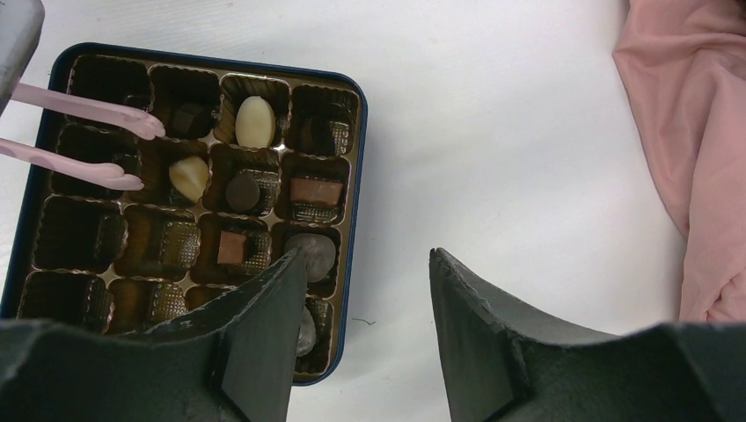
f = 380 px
* **the cream-white chocolate at pixel (255, 118) camera distance:** 250mm
* **lateral correction for the cream-white chocolate at pixel (255, 118):** Left
